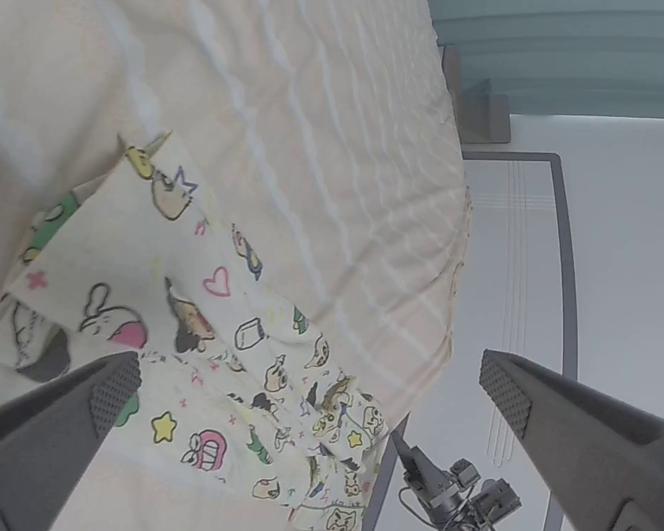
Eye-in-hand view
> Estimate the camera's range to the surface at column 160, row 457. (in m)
0.228
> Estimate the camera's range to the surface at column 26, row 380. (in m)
0.143
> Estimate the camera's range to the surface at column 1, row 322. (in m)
0.119
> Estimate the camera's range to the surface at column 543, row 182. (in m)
1.258
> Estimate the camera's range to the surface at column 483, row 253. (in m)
1.165
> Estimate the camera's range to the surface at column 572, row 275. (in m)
1.047
